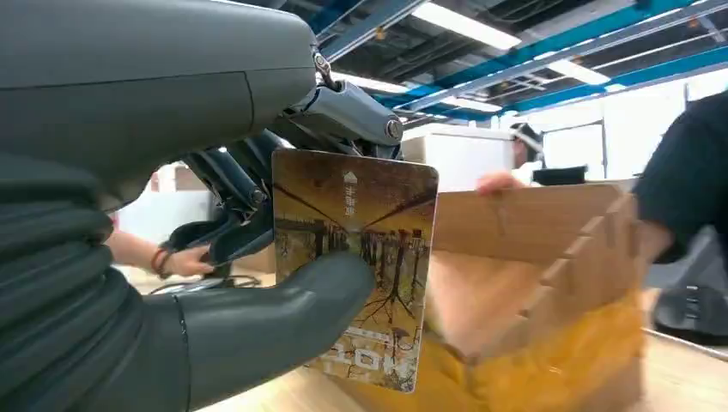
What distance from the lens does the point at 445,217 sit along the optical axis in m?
0.38

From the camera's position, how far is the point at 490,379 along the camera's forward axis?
0.519 feet

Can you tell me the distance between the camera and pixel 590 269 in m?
0.20

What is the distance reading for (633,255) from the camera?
0.772 feet

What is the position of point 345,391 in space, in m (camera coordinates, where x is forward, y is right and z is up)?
(0.269, -0.017, -0.135)

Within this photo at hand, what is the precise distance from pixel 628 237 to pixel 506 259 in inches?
4.01

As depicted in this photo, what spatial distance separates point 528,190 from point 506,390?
17.8 centimetres

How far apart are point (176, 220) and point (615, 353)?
1673 millimetres

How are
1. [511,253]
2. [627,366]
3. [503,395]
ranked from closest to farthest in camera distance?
[503,395] → [627,366] → [511,253]

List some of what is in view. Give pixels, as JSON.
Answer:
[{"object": "brown printed plastic card", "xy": [395, 266]}]

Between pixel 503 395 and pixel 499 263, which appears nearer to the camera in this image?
pixel 503 395

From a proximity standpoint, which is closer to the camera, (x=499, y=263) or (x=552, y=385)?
(x=552, y=385)

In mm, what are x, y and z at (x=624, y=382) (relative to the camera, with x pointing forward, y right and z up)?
(224, 157, -108)

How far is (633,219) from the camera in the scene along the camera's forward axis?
0.775ft

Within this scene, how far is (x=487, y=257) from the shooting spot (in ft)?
1.10

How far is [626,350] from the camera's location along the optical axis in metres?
0.23

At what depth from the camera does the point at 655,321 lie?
343 mm

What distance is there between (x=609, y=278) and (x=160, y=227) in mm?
1685
